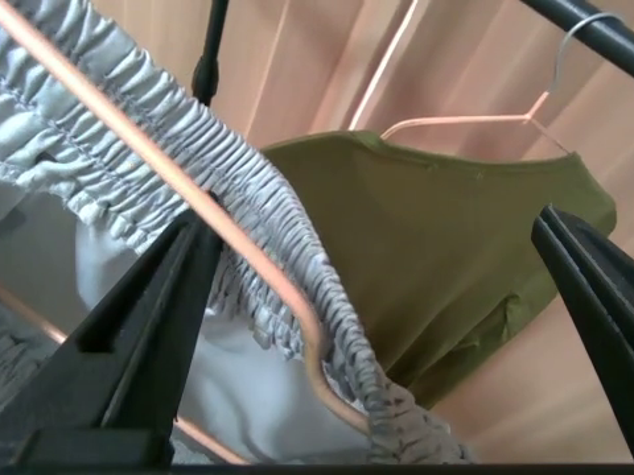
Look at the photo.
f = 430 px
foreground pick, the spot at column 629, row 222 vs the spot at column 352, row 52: the spot at column 629, row 222
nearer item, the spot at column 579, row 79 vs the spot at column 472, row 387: the spot at column 579, row 79
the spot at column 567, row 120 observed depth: 59 cm
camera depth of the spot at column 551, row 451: 98 cm
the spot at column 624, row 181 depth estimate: 58 cm
